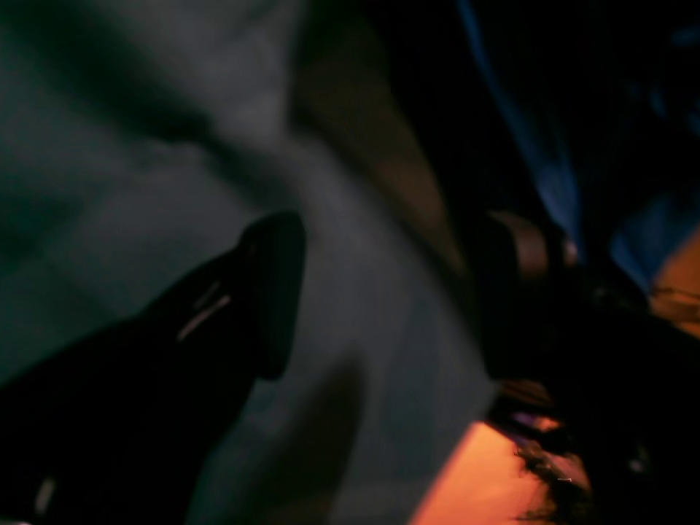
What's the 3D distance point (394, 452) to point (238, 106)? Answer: That's roughly 135 mm.
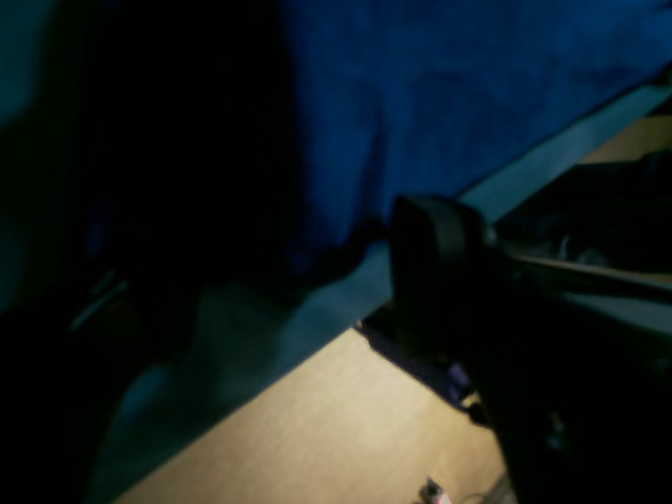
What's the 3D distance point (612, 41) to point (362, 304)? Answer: That's roughly 182 mm.
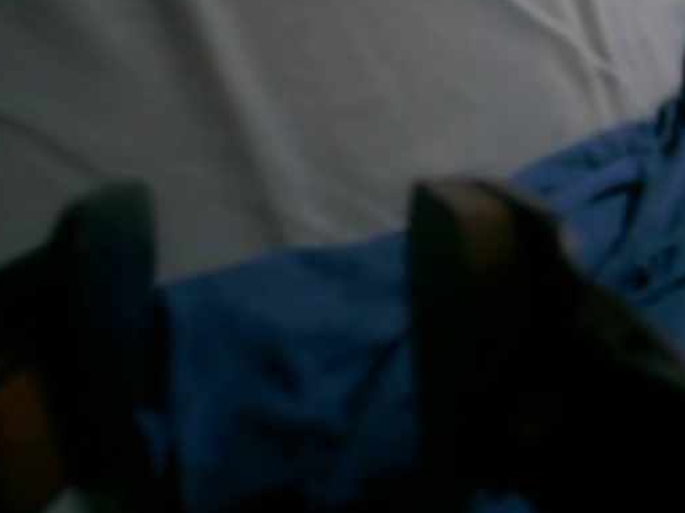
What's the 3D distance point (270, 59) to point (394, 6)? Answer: That's roughly 81 mm.
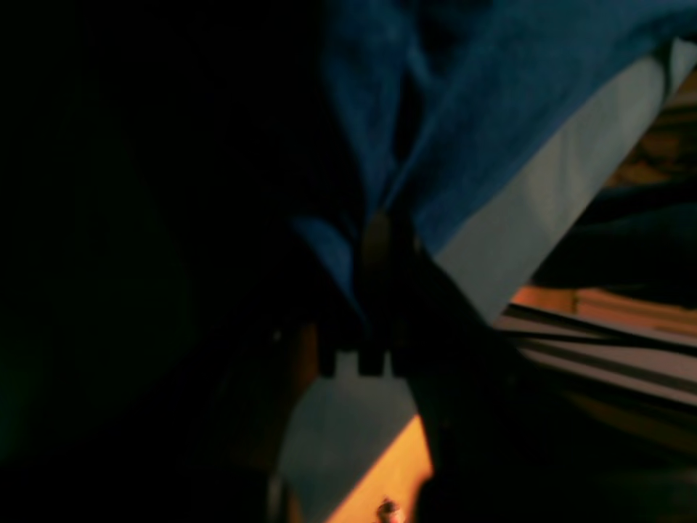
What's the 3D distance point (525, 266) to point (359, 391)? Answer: That's roughly 126 mm.
